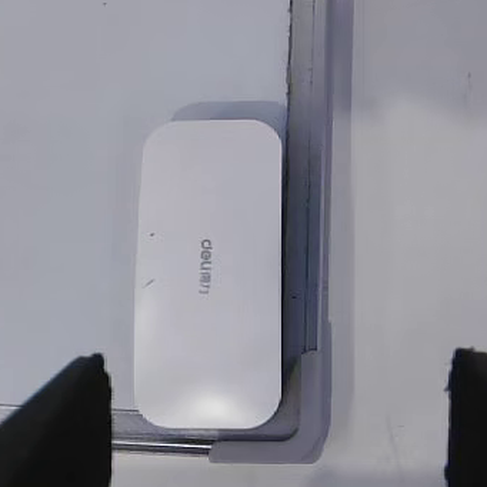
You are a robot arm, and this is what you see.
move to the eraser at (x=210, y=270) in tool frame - 2.4 cm left, 5.4 cm down, 16.2 cm forward
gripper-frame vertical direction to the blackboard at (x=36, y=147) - down
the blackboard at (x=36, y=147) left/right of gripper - left
